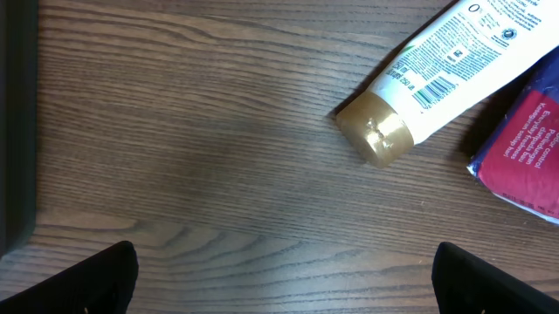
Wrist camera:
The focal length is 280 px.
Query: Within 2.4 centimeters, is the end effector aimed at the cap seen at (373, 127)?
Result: no
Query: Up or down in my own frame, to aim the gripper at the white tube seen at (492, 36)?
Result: Move the gripper up.
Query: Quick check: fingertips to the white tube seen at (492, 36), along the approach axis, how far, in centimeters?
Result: 11.6 centimeters ahead.
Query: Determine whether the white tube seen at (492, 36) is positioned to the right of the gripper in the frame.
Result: yes
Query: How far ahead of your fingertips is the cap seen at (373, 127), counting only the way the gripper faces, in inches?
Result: About 3.5 inches.
